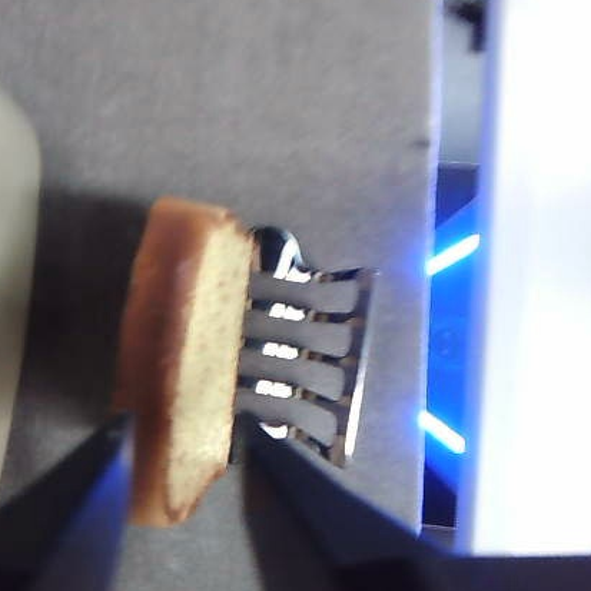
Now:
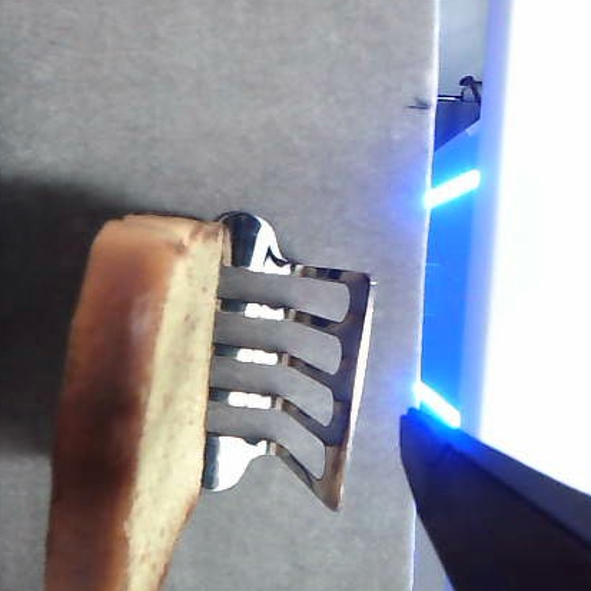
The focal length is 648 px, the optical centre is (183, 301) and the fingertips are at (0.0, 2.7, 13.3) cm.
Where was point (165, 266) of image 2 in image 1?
[204, 230]
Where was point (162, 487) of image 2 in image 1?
[198, 427]
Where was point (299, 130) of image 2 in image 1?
[320, 161]
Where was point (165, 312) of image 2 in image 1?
[203, 263]
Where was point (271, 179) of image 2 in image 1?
[295, 200]
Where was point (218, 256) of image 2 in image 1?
[248, 258]
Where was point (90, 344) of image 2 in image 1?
[147, 275]
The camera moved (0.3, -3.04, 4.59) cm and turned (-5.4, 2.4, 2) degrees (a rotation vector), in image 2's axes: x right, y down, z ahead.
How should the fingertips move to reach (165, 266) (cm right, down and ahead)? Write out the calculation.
Same point in image 1: (204, 230)
Lens distortion: small
Without the rotation = (204, 230) rotated by (5.4, -2.4, -2) degrees = (173, 167)
Parallax in y = 167 − 266 = -99 px
Pixels from centre = 167 − 301 = -134 px
Depth = (focal length × move down − pixels from centre × move ahead) ÷ parallax = (648 × (-3.04) − (-134) × 4.59) ÷ (-99) = (-1969.92 − (-615.06)) ÷ (-99) = -1354.86 ÷ (-99) = 13.7 cm
Right of the camera = (x − centre x) × depth ÷ focal length = (165 − 183) × 13.7 ÷ 648 = -0.4 cm
Down from the camera = (y − centre y) × depth ÷ focal length = (266 − 301) × 13.7 ÷ 648 = -0.7 cm
From the fingertips = (right, down, depth) − fingertips = (-0.4, -0.7, 13.7) − (0.0, 2.7, 13.3) = (-0.4, -3.4, 0.4) cm
Between the fingers? no
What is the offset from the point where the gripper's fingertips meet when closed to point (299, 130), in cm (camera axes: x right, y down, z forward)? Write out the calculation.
Same point in image 1: (320, 161)
Lens distortion: small
Without the rotation = (320, 161) rotated by (5.4, -2.4, -2) degrees = (289, 93)
Parallax in y = 93 − 130 = -37 px
Pixels from centre = 93 − 301 = -208 px
Depth = (focal length × move down − pixels from centre × move ahead) ÷ parallax = (648 × (-3.04) − (-208) × 4.59) ÷ (-37) = (-1969.92 − (-954.72)) ÷ (-37) = -1015.2 ÷ (-37) = 27.4 cm
Right of the camera = (x − centre x) × depth ÷ focal length = (299 − 183) × 27.4 ÷ 648 = 4.9 cm
Down from the camera = (y − centre y) × depth ÷ focal length = (130 − 301) × 27.4 ÷ 648 = -7.2 cm
From the fingertips = (right, down, depth) − fingertips = (4.9, -7.2, 27.4) − (0.0, 2.7, 13.3) = (4.9, -9.9, 14.1) cm
Between the fingers? no
